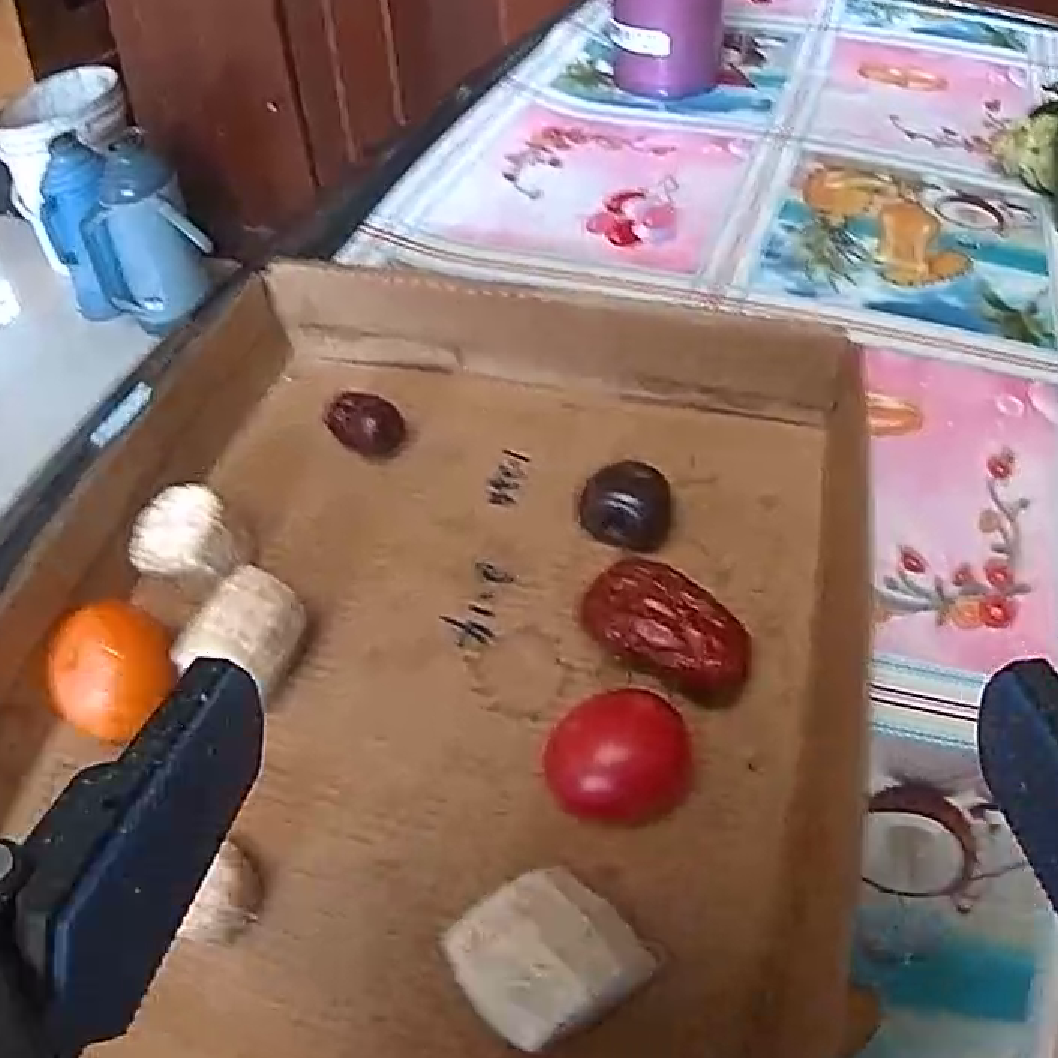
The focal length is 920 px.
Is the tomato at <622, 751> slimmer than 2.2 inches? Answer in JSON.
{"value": true}
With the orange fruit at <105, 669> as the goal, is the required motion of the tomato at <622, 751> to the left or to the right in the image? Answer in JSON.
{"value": "left"}
